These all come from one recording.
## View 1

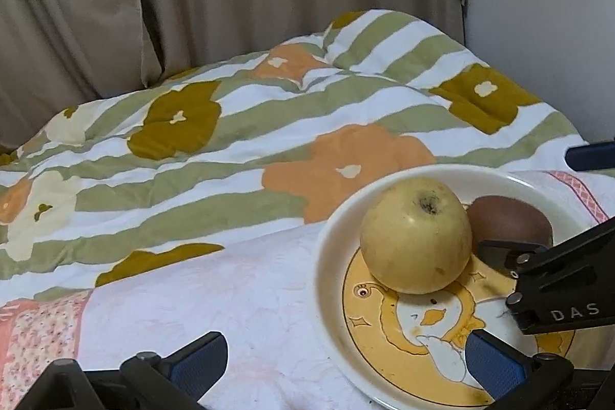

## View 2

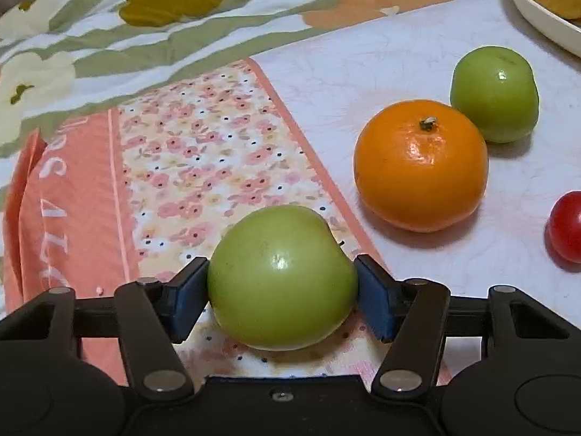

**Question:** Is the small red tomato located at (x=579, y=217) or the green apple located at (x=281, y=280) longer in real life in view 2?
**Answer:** green apple

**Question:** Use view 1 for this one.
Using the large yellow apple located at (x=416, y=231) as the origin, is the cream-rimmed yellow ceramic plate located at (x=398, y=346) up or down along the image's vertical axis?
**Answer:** down

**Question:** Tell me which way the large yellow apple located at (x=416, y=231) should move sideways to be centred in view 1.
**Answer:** left

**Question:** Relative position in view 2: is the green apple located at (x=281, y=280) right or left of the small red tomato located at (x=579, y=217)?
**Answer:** left

